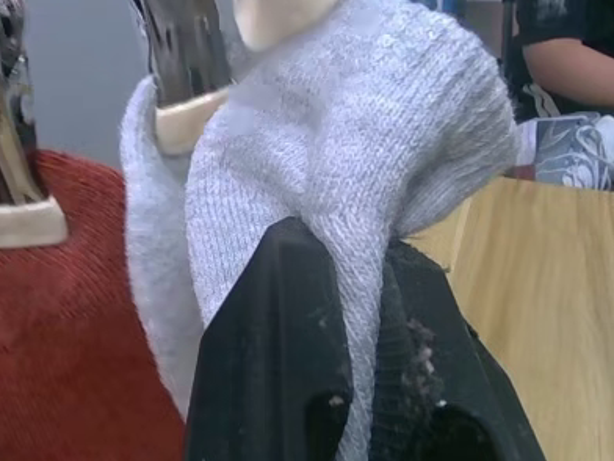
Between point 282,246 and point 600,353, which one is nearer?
point 282,246

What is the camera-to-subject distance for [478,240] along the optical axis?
0.474 m

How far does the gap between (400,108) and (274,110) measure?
24mm

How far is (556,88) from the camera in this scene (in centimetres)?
91.6

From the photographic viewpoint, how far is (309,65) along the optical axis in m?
0.100

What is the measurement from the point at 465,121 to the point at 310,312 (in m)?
0.042

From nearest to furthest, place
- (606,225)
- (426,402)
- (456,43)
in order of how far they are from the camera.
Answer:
(426,402) → (456,43) → (606,225)

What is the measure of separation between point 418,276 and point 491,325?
0.343 meters

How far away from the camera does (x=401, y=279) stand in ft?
0.251

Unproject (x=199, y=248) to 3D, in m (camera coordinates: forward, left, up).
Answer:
(0.102, 0.018, -0.003)

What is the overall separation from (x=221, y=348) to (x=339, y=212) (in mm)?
24

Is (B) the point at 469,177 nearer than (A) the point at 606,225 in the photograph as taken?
Yes

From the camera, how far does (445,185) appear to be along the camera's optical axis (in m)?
0.097

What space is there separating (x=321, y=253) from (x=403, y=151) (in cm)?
2.0

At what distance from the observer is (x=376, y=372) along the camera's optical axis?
7.1 centimetres

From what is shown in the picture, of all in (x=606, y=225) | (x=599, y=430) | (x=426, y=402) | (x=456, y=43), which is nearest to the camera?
(x=426, y=402)

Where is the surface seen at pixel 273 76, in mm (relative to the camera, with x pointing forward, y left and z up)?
(104, 6, 27)

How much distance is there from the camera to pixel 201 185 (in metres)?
0.105

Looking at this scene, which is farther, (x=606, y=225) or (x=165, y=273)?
(x=606, y=225)

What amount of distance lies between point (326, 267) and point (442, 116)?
1.19 inches

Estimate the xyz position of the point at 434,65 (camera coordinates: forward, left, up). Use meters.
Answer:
(0.089, -0.019, 0.024)

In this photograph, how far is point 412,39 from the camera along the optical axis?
9.3cm

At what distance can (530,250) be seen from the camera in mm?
454
